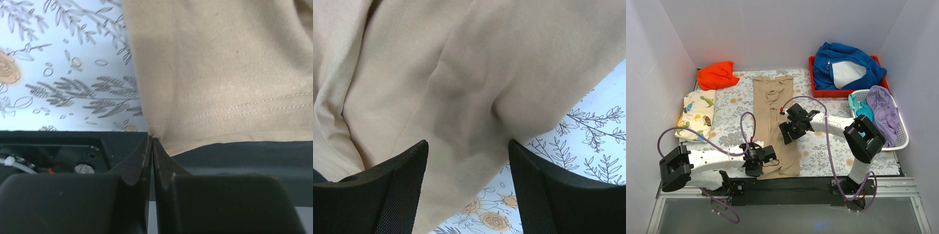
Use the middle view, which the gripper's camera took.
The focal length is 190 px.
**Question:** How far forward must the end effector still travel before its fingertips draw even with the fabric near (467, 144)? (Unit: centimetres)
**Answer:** 0.6

